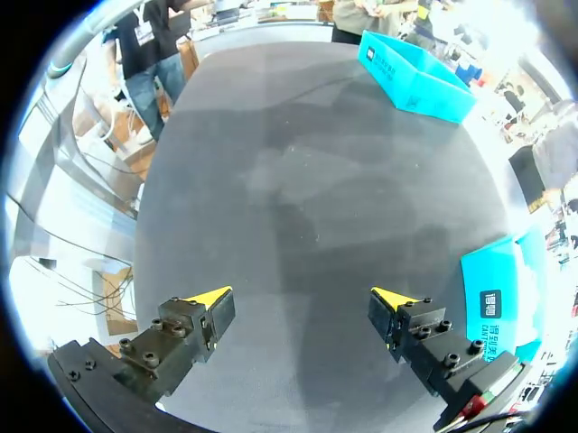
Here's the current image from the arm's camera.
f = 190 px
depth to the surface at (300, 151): 13 in
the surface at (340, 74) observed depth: 18 in
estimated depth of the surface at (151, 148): 50 in
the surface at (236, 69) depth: 18 in
